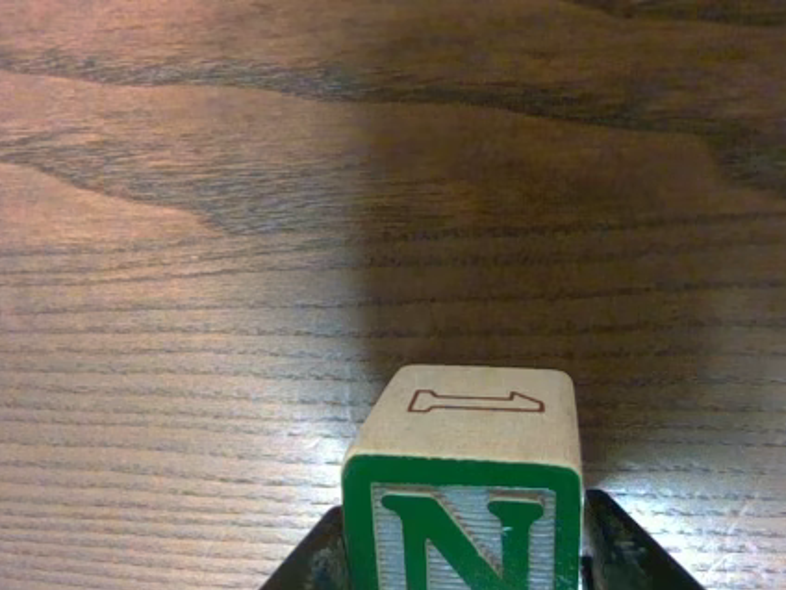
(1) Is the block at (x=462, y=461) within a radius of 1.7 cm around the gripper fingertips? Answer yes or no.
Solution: No
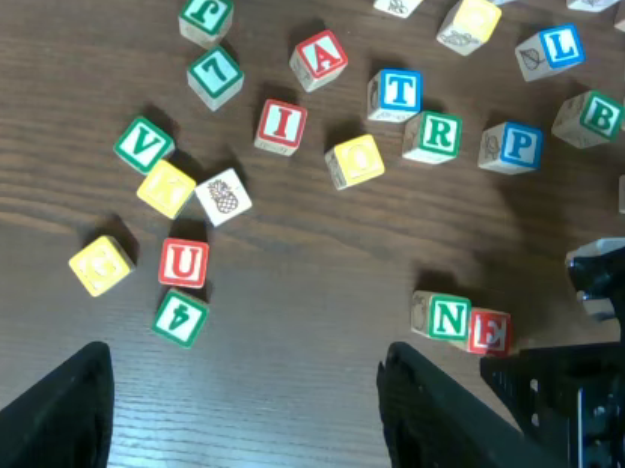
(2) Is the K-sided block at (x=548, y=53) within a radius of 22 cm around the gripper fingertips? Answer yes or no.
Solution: No
